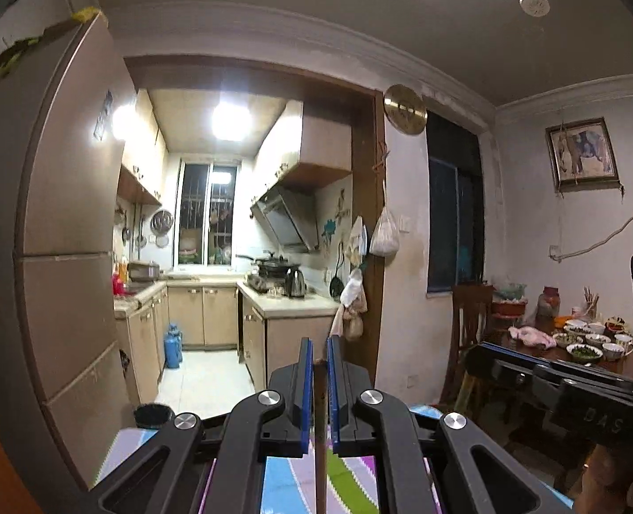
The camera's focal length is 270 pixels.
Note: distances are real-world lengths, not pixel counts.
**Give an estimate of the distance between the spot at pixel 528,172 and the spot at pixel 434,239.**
115 centimeters

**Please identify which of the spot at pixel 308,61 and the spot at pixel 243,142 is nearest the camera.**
the spot at pixel 308,61

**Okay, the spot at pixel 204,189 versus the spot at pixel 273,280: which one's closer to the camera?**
the spot at pixel 273,280

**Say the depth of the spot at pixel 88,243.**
66 centimeters

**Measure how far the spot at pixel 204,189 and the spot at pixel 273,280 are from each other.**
184 centimeters

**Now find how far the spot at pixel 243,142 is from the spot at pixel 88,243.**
249 centimeters

